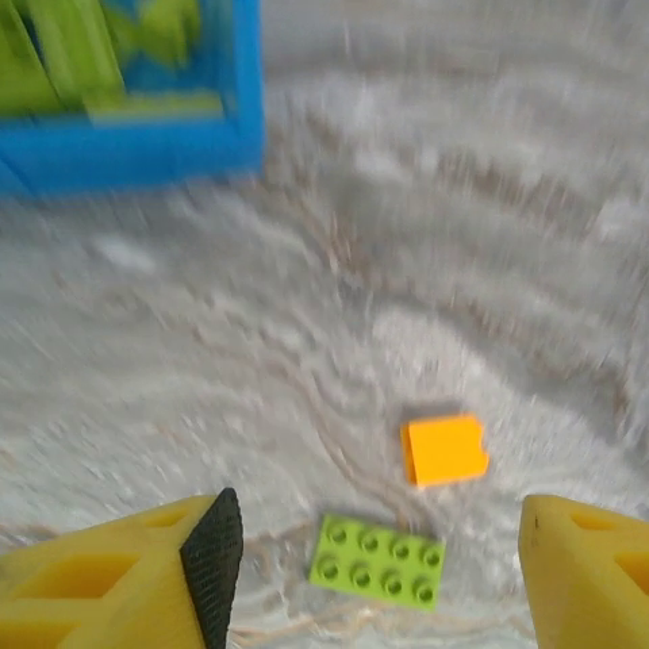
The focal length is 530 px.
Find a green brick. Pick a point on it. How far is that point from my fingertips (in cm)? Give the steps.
Where the fingertips would meet: pixel (376, 524), depth ≈ 9.3 cm
Green brick: pixel (377, 560), depth ≈ 25.4 cm
Forward = object depth - fingertip depth = 25.4 - 9.3 = 16.1 cm
Right of the fingertips ≈ 0.3 cm
Down from the fingertips ≈ 7.8 cm
Total distance = sqrt(forward^2 + right^2 + down^2) = sqrt(16.1^2 + 0.3^2 + 7.8^2) = 17.9 cm
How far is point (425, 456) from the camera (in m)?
0.270
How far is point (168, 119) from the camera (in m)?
0.236
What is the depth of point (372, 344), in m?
0.295
